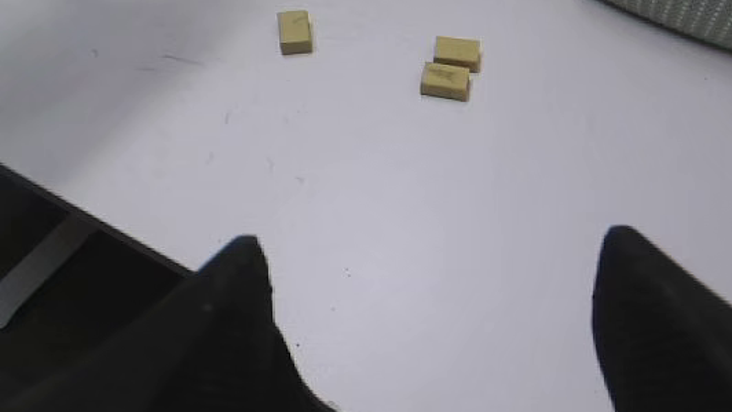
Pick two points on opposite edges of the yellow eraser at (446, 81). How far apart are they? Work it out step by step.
Physical size: about 3.1 cm
Endpoints: (423, 77), (469, 85)
Size in the image = sqrt((469 - 423)^2 + (85 - 77)^2) = 47 px
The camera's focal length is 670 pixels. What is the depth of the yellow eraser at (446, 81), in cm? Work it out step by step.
Depth = focal length * physical size / size in the image = 670 * 3.1 / 47 = 44.2 cm
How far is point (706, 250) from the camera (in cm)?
38.4
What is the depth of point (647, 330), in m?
0.098
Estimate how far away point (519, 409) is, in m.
0.327
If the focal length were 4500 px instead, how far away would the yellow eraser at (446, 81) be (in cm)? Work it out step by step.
Depth = focal length * physical size / size in the image = 4500 * 3.1 / 47 = 296.8 cm
